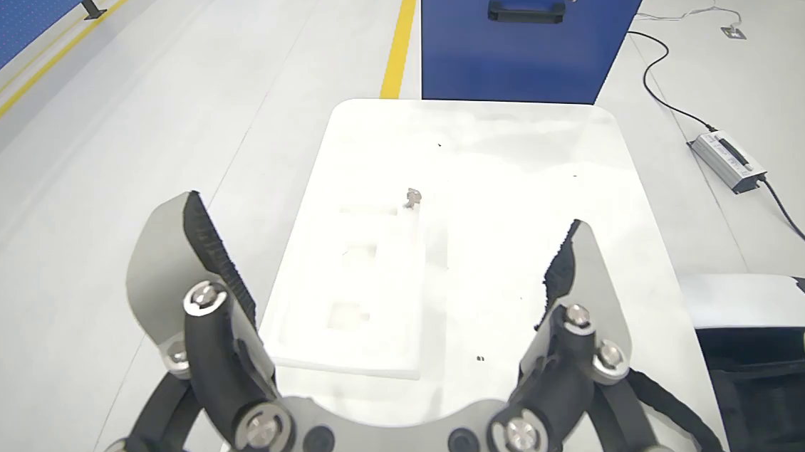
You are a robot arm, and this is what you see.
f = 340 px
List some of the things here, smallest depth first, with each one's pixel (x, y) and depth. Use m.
1. small metal part: [610, 365], 0.074 m
2. silver power adapter: [723, 154], 1.280 m

